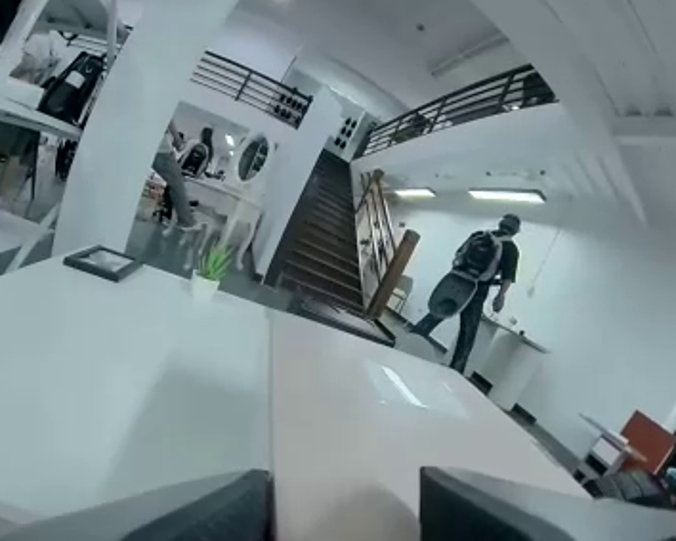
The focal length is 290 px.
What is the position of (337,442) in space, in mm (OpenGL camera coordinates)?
(-1, -75, -111)

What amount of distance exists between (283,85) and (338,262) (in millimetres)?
4459

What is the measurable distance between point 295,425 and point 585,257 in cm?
382.2

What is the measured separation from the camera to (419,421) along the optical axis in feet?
0.460

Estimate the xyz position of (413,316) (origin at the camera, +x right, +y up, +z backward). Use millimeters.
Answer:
(1302, -768, -4820)

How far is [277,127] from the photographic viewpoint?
19.597 ft

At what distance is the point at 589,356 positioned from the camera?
2.252 meters

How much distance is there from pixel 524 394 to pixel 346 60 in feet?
23.309

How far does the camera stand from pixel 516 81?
120.79 inches

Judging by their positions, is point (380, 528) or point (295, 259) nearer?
point (380, 528)

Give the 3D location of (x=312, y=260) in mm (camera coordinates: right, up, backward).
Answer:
(-360, 139, -4061)

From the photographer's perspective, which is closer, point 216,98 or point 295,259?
point 295,259

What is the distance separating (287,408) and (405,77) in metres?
7.752

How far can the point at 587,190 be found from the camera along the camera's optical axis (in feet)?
9.177

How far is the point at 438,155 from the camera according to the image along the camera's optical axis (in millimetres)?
4111

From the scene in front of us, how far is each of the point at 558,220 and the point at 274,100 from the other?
5.841 metres

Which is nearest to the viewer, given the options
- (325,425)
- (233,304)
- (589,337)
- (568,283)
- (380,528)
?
(380,528)

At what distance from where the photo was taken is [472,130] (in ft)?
11.255

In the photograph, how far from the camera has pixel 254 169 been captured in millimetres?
3620

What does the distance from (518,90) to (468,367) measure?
347.0 cm

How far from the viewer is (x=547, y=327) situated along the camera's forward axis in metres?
2.750

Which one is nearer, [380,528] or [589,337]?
[380,528]

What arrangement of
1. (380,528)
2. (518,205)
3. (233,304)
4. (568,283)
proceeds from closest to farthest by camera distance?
(380,528), (233,304), (568,283), (518,205)
